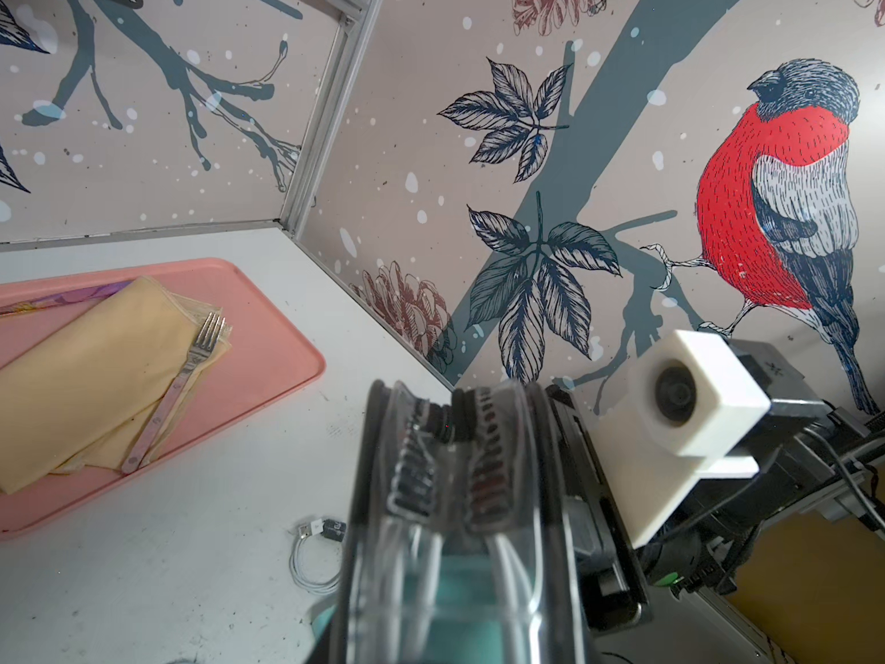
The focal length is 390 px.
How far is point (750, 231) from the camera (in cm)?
53.5
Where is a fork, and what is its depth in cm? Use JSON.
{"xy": [203, 344], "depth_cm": 50.7}
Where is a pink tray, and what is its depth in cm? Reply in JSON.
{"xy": [272, 361], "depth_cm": 56.2}
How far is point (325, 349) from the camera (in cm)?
64.2
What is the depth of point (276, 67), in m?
0.65
